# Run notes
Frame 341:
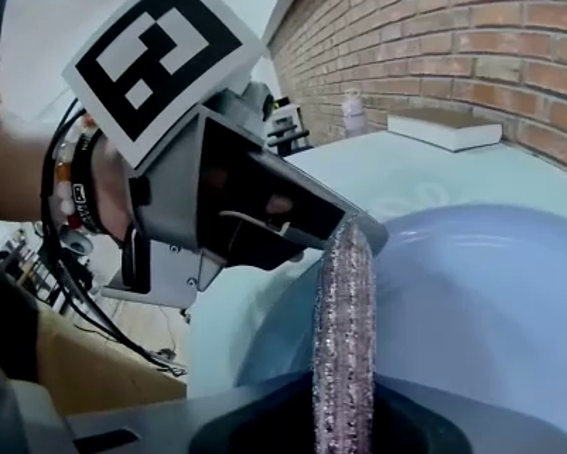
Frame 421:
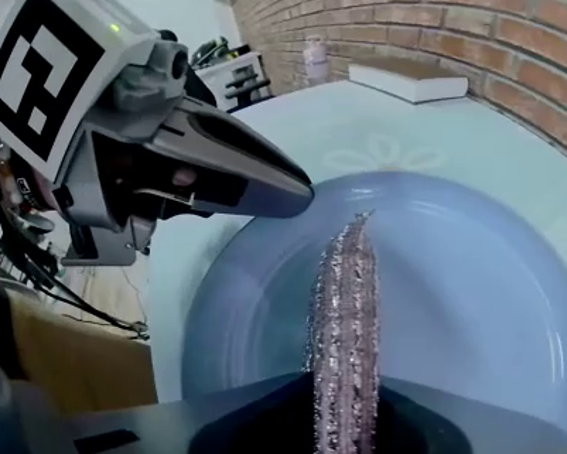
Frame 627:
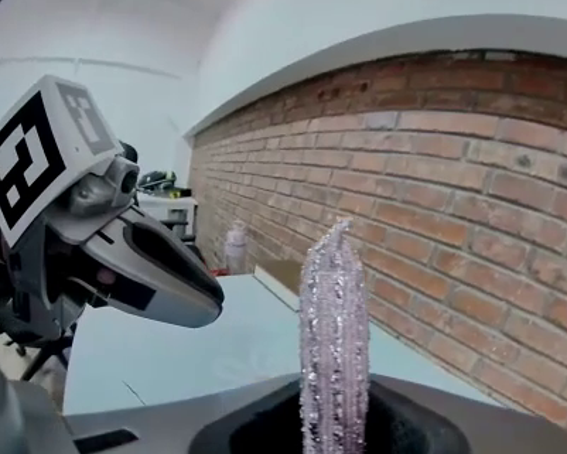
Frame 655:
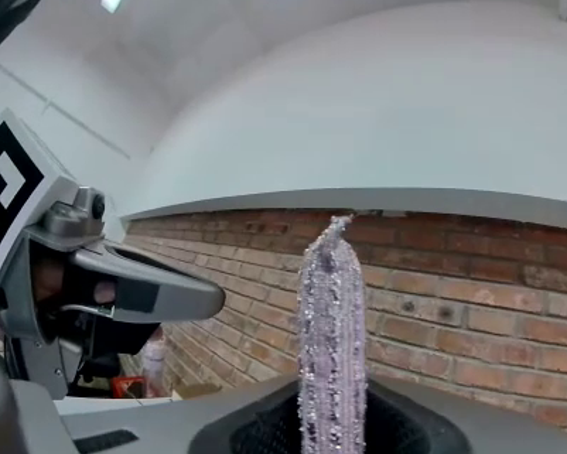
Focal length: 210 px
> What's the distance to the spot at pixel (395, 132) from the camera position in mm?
488
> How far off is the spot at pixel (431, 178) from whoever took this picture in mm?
376
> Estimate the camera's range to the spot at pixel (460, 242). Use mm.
398
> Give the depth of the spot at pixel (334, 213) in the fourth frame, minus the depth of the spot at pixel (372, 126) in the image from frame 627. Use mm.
123
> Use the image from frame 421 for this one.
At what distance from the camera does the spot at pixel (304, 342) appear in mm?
119
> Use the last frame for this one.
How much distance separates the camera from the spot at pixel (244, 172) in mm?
820
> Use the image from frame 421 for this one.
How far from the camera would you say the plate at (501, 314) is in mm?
84
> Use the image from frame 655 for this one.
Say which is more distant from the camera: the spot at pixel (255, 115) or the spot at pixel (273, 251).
spot at pixel (255, 115)
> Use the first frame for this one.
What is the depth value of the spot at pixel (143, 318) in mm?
1311
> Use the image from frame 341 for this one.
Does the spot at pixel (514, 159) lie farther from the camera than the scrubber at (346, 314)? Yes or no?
Yes.
